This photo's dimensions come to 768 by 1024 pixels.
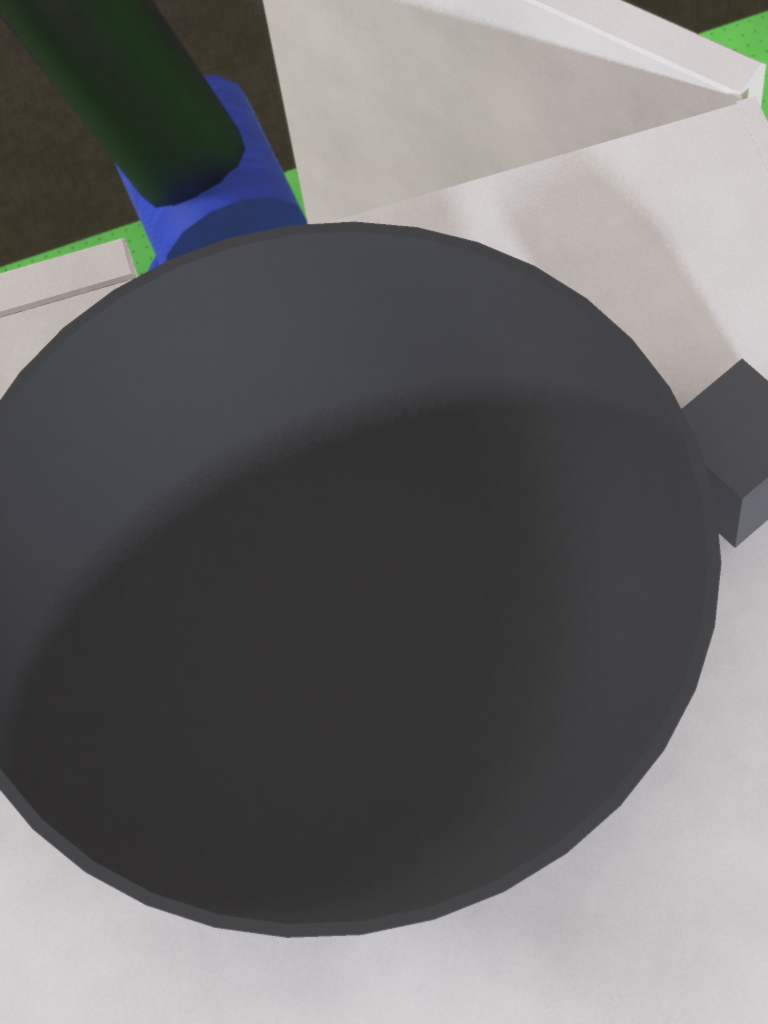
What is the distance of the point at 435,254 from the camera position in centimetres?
53.4

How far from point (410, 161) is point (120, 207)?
1.042 metres

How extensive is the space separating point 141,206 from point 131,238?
0.171 meters

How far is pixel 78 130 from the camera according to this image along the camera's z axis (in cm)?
165.4

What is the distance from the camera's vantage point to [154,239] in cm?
117.5

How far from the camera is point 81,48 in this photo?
1.018 meters

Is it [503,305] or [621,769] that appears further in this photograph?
[503,305]

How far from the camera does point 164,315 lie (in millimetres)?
540

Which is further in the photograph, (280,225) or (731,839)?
(280,225)

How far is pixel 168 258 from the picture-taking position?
1.162 m

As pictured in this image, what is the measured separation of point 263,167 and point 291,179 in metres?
0.196

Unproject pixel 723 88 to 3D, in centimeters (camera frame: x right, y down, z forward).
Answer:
(9.6, -12.0, 60.7)

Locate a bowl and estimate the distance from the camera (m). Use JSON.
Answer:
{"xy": [342, 579], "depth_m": 0.544}

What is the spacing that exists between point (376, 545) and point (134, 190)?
68.1 cm

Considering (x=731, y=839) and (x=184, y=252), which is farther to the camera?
(x=184, y=252)

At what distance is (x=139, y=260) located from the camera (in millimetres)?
1343

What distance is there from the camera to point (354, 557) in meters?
0.546

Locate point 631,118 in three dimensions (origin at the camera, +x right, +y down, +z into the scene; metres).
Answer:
(0.075, -0.119, 0.645)
